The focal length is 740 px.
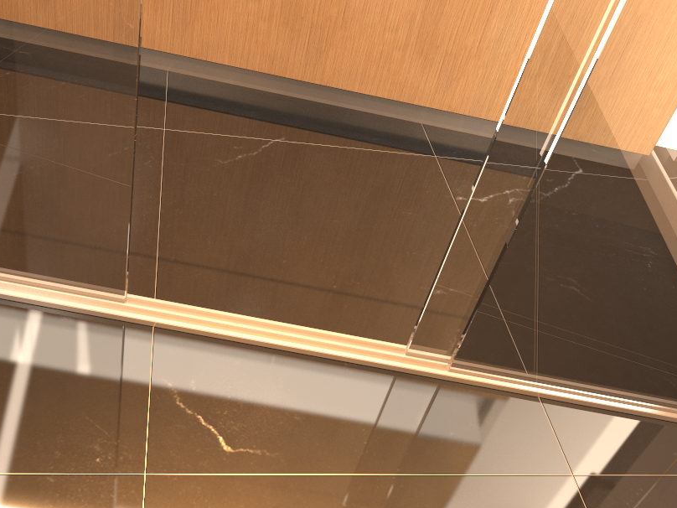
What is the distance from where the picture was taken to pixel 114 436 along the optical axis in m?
1.62

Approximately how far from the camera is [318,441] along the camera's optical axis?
5.67 ft

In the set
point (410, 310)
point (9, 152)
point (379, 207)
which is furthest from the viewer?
point (379, 207)

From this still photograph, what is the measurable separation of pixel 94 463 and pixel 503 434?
97cm

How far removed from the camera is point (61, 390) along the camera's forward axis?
65.8 inches

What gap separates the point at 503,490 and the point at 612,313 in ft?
1.61

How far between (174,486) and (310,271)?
0.78 meters

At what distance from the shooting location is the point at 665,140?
1.49m

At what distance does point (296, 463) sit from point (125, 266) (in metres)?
0.62

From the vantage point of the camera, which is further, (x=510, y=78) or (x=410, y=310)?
(x=510, y=78)

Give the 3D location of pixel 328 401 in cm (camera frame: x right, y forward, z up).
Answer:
(-3, 182, -36)

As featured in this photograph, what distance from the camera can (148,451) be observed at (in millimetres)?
1608

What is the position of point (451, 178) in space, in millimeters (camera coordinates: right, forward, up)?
(406, 2696, 272)

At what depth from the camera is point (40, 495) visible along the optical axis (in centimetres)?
148

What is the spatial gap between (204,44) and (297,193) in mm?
732

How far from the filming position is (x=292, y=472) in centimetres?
165

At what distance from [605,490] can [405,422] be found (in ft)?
1.62

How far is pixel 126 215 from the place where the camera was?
5.57ft

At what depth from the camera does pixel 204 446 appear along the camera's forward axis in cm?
165

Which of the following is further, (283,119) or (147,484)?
(283,119)

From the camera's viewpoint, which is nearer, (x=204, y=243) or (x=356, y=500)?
(x=356, y=500)

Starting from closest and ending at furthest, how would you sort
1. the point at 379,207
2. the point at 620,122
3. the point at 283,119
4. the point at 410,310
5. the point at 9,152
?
the point at 620,122, the point at 9,152, the point at 410,310, the point at 379,207, the point at 283,119

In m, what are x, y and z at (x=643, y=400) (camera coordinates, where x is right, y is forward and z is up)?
(0.80, 2.00, -0.38)
